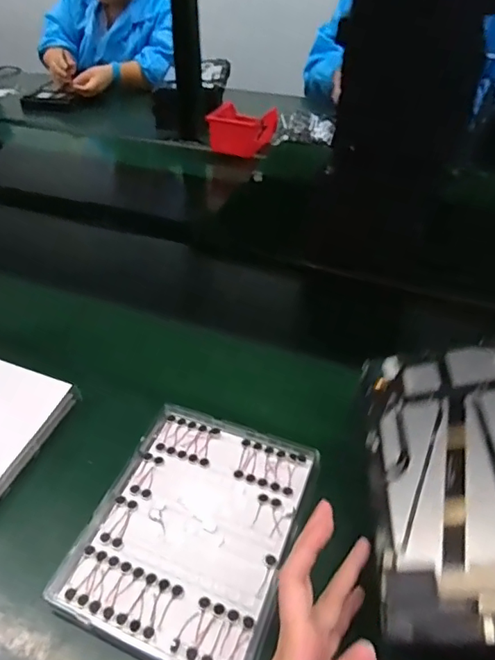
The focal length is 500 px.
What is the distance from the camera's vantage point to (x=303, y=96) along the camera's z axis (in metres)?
1.411

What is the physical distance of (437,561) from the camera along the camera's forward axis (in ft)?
1.087

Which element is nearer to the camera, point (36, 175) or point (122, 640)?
point (122, 640)

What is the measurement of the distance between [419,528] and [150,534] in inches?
8.52

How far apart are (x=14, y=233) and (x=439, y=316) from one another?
61.0 cm

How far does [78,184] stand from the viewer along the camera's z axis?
1527mm

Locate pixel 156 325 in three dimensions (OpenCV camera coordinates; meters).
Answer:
(-0.123, -0.005, 0.661)

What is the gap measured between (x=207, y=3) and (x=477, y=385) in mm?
1228

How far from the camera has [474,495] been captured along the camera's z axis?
0.354 meters

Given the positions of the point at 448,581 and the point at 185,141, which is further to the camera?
the point at 185,141

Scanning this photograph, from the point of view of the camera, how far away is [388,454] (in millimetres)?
405

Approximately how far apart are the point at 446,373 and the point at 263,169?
62.2 centimetres

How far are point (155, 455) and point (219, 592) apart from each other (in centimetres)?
14.3

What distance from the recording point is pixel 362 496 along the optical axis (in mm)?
388

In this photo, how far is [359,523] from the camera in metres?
0.376

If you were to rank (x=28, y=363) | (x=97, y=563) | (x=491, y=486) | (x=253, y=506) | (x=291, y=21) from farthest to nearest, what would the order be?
(x=291, y=21) → (x=28, y=363) → (x=253, y=506) → (x=97, y=563) → (x=491, y=486)

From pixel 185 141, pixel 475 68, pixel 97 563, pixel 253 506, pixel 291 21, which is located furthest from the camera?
pixel 291 21

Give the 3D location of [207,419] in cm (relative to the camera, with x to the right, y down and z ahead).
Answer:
(-4.2, 9.4, 51.3)

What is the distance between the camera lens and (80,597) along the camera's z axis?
14.99 inches

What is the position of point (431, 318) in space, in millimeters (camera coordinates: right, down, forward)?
(250, -15, 705)

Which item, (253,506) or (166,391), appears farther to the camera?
(166,391)

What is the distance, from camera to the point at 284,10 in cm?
128.8

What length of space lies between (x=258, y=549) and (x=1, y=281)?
1.766ft
